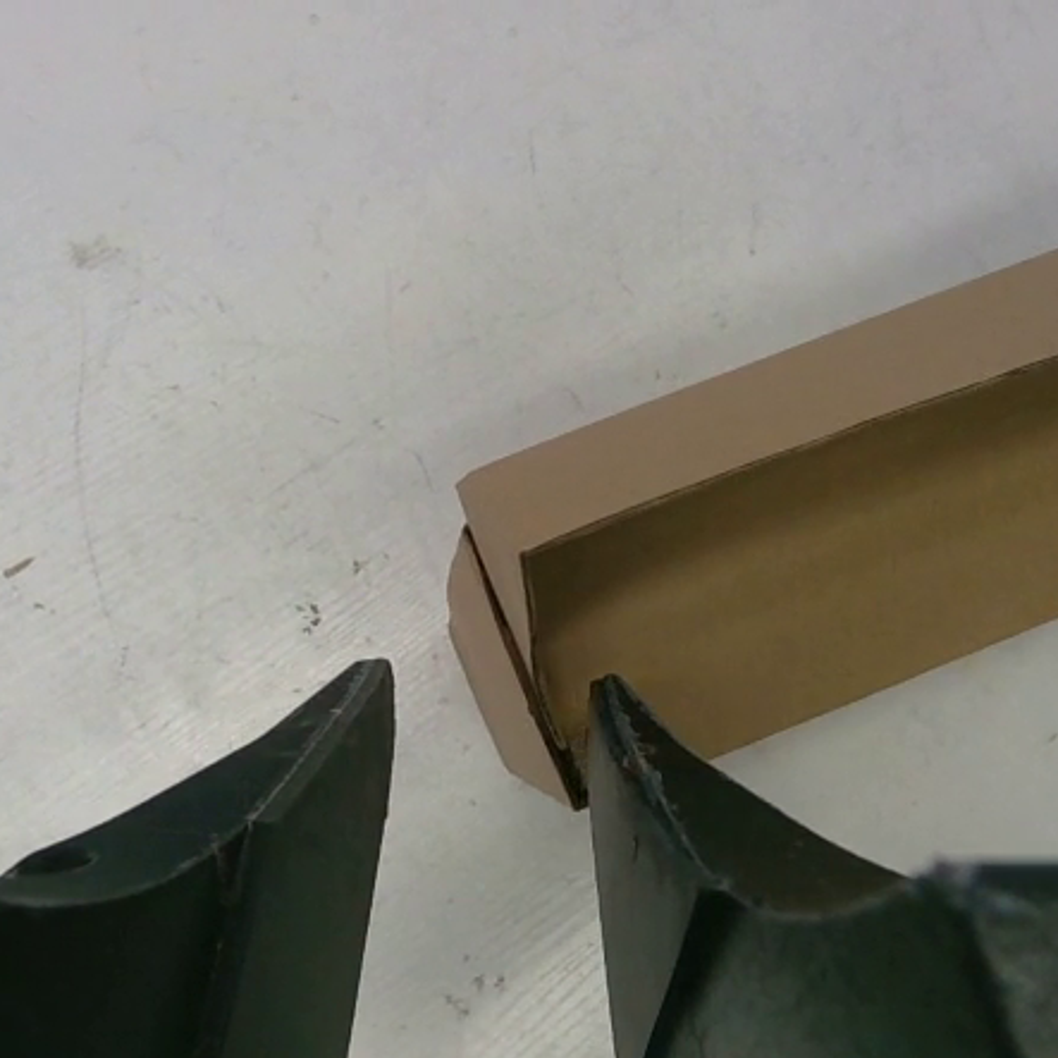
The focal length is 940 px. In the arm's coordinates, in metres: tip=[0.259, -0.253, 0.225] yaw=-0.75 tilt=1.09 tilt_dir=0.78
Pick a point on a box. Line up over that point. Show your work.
Box: at (913, 488)
Going straight down, the gripper lands at: (462, 743)
Offset right in the image ≈ 0.089 m
Offset up in the image ≈ 0.046 m
Image right, in the arm's axes = (cos(yaw), sin(yaw)) = (cos(-0.75), sin(-0.75)) = (0.732, -0.682)
Image up, in the arm's axes = (-sin(yaw), cos(yaw)) = (0.682, 0.732)
Move = offset right × image right + offset up × image up = 0.089 × (0.732, -0.682) + 0.046 × (0.682, 0.732) = (0.097, -0.027) m
Target = tip + move = (0.259, -0.253) + (0.097, -0.027) = (0.356, -0.280) m
Distance to move = √(0.097² + (-0.027)²) = 0.101 m
Lined up before moving (within 0.02 m)? 0.101 ≥ 0.02, so no
